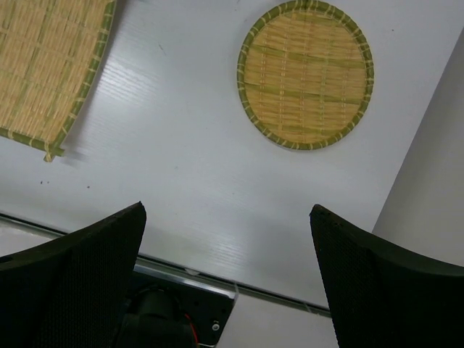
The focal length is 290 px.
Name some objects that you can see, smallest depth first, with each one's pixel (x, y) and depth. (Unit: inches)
1. round woven bamboo tray: [51, 51]; 12.1 in
2. round woven bamboo tray: [305, 72]; 14.0 in

